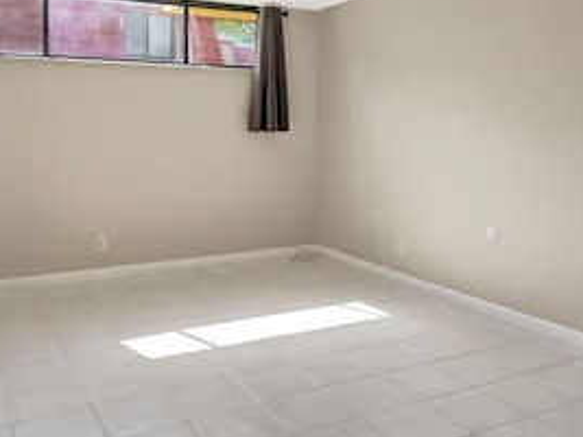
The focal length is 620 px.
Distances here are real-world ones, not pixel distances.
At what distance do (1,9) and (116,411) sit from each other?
131 inches

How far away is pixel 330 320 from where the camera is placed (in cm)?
423

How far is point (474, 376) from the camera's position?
3349 mm

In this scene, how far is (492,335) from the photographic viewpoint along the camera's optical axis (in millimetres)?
3947

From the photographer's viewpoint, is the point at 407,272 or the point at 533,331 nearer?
the point at 533,331

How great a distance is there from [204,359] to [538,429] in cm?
170

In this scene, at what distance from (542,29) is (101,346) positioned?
3.24m

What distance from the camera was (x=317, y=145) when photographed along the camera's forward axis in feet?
19.7

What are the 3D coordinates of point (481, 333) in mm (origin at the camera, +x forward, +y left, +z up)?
(3984, -1164, -678)

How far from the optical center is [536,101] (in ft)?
12.5

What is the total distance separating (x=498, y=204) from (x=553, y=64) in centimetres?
98

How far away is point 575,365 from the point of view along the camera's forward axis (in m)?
3.49

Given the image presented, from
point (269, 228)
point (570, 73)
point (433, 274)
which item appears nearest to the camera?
point (570, 73)

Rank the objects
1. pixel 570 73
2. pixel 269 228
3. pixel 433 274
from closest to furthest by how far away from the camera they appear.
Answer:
pixel 570 73
pixel 433 274
pixel 269 228

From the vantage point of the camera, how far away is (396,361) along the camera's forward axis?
3540 mm

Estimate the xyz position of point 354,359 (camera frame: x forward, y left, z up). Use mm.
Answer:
(3566, -344, -750)

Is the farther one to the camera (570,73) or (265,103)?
(265,103)

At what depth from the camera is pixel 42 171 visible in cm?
484

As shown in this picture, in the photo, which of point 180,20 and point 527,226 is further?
point 180,20

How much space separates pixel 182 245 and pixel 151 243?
28 cm

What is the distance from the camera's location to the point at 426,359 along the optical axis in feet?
11.7

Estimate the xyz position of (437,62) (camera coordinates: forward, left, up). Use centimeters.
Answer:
(451, -108, 117)

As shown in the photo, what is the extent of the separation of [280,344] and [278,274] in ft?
5.23
